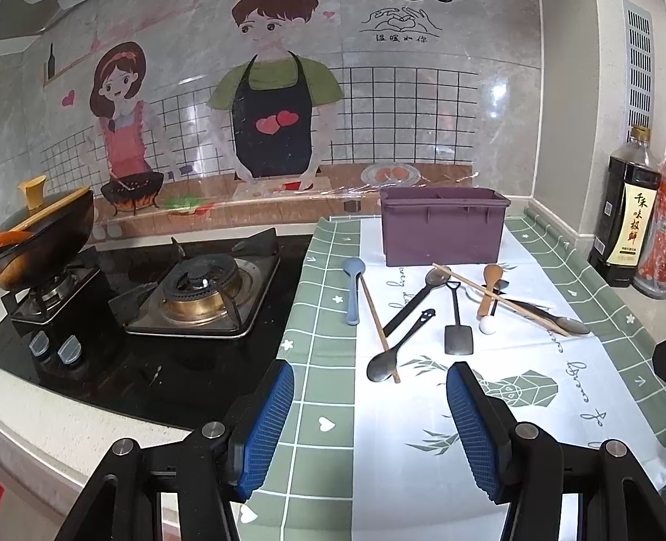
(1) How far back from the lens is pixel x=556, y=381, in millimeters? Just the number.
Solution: 264
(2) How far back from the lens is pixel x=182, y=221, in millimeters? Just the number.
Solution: 697
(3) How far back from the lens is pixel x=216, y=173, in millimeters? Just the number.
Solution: 652
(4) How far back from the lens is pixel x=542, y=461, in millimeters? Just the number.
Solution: 54
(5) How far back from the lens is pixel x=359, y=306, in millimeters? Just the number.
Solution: 413
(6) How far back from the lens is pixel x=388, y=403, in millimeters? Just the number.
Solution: 278
